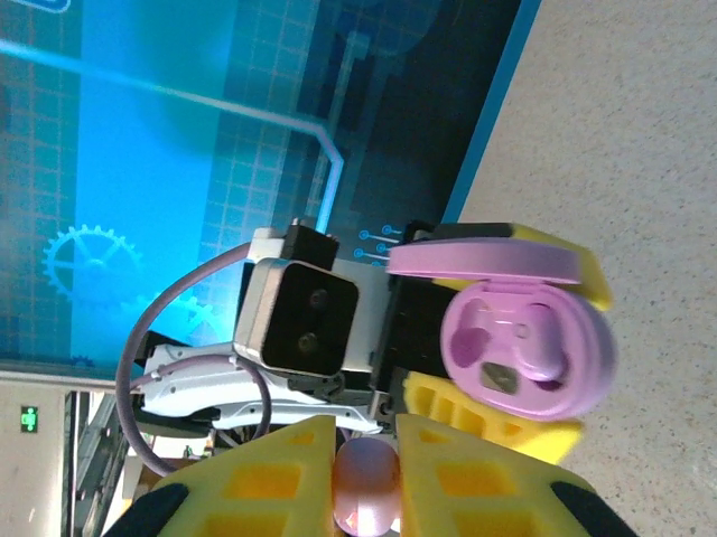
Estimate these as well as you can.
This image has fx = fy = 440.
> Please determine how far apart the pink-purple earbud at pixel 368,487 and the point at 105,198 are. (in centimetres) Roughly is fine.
Around 75 centimetres.
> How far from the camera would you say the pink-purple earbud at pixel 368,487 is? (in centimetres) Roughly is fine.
8 centimetres, roughly.
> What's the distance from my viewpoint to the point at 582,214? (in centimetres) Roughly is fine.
Somewhere near 48 centimetres.
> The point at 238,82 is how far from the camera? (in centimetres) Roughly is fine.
Looks like 66 centimetres.
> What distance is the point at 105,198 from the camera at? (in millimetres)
687 millimetres, roughly.
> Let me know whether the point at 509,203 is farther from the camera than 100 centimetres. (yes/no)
no
